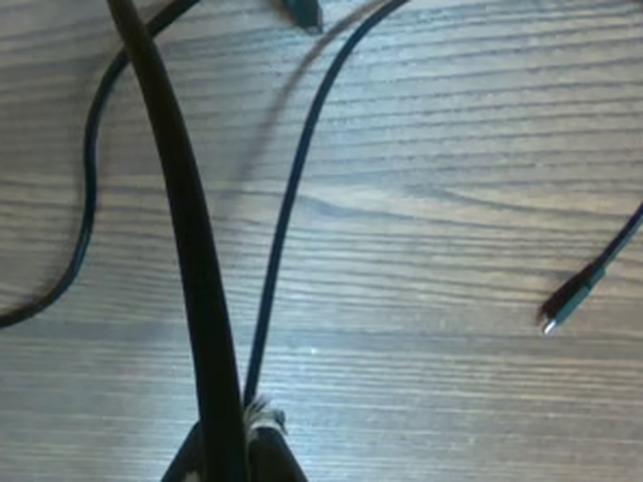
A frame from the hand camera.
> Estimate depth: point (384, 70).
It's 0.319 metres away.
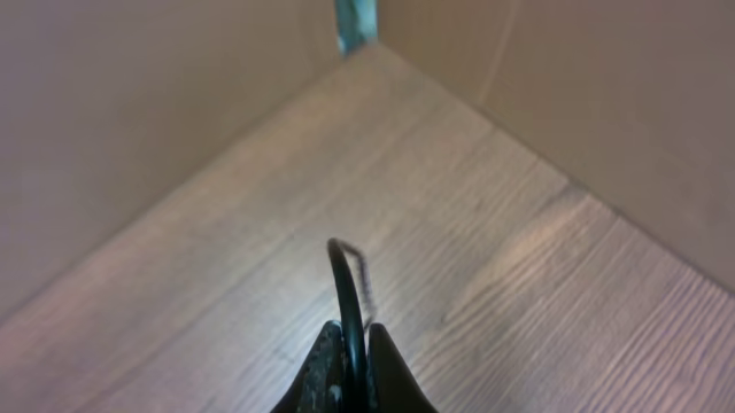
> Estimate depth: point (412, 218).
It's 0.482 metres away.
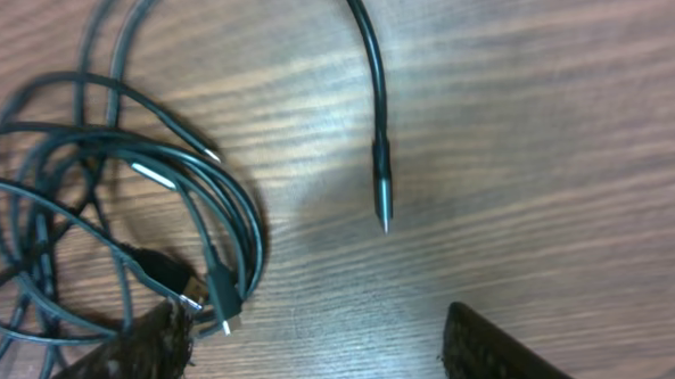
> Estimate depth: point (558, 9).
It's 0.152 metres away.
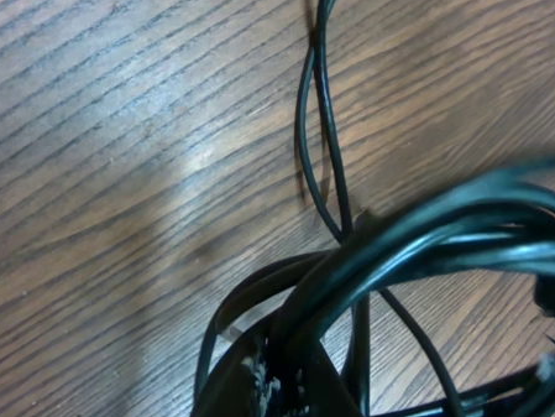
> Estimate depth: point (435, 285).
It's 0.235 metres away.
